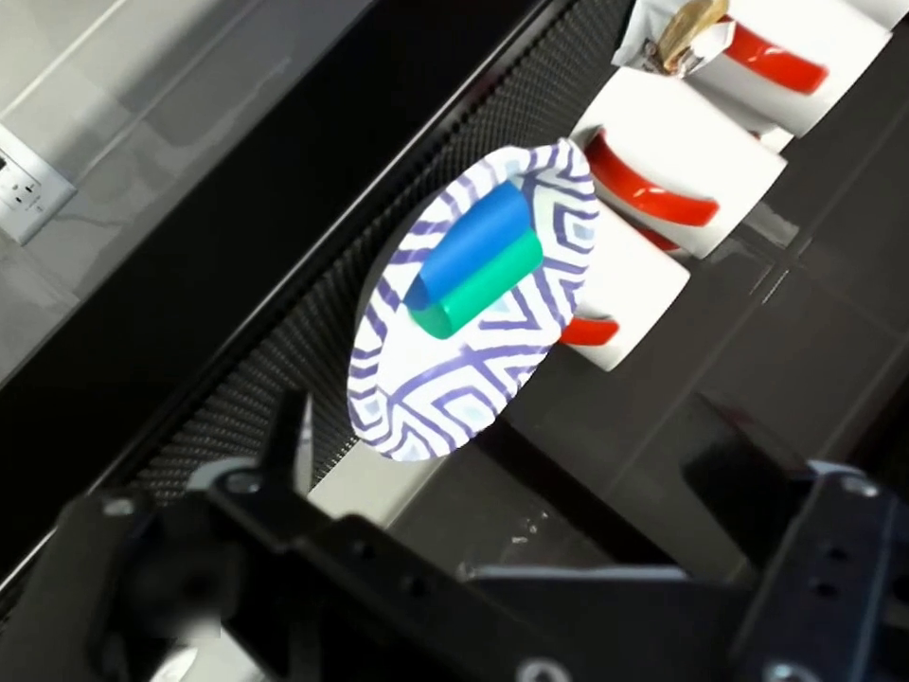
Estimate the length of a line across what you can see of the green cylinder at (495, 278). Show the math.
Physical size ~ 6.3 cm
Opposite edges: (423, 328), (541, 248)
Size in the image = sqrt((541 - 423)**2 + (328 - 248)**2) = 143 px
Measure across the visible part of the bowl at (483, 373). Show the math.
Physical size ~ 14.4 cm
Opposite edges: (365, 443), (581, 151)
Size in the image = sqrt((581 - 365)**2 + (443 - 151)**2) = 363 px
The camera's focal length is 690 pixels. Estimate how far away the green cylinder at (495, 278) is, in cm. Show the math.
Distance from the camera = focal length * physical size / size in the image = 690 * 6.3 / 143 = 30.4 cm
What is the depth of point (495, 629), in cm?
7.4
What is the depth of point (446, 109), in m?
0.236
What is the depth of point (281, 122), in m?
0.236
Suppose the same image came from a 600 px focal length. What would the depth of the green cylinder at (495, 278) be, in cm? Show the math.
Distance from the camera = focal length * physical size / size in the image = 600 * 6.3 / 143 = 26.4 cm
